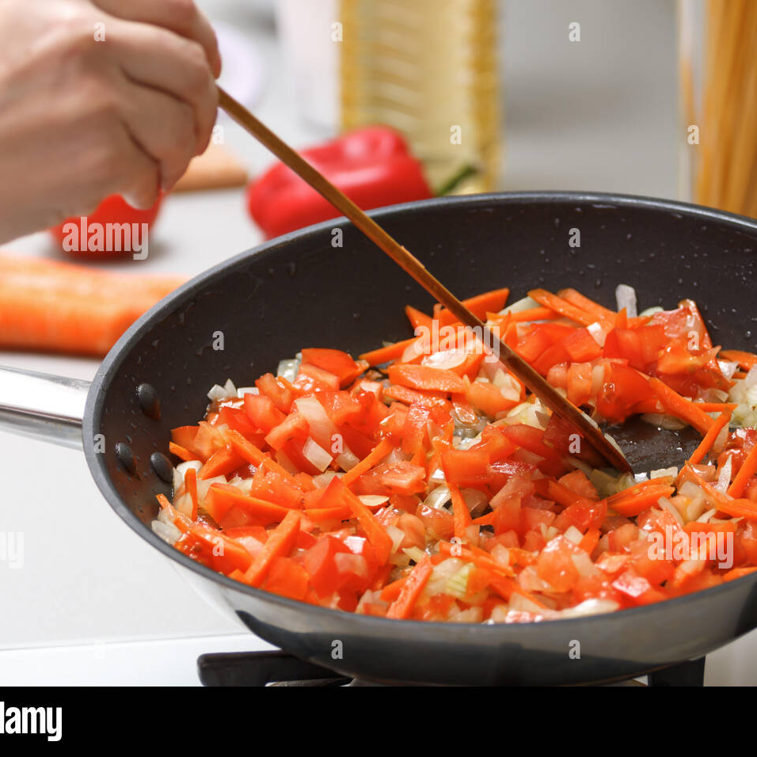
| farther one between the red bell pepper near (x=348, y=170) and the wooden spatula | the red bell pepper |
